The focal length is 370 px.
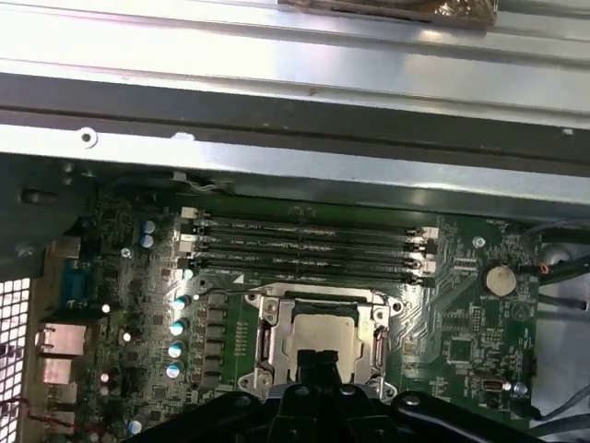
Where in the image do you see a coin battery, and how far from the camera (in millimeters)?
(498, 278), 236 millimeters

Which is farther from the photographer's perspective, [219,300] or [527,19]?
[527,19]

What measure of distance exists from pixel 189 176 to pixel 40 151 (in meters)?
0.112

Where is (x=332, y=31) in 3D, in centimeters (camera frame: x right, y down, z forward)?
(2.9, -14.2, 26.6)

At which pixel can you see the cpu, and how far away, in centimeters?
(313,335), 22.8 centimeters

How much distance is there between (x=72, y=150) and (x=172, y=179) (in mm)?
110

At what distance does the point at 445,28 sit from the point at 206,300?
26.0 cm

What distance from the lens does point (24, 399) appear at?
194 mm

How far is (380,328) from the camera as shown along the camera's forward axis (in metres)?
0.233

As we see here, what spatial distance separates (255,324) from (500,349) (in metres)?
0.163

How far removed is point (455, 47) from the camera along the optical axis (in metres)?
0.271

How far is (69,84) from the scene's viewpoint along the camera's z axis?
8.6 centimetres

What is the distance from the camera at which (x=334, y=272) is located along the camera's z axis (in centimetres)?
23.6

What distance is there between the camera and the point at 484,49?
27.1 centimetres

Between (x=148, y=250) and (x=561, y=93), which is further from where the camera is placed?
(x=561, y=93)

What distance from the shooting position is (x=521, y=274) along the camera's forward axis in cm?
24.2

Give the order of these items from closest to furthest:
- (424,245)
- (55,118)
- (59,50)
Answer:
(55,118) < (424,245) < (59,50)

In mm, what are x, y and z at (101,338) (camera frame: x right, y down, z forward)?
(-121, 71, 229)

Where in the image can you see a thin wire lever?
[239,292]

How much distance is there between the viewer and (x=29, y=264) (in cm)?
19.2
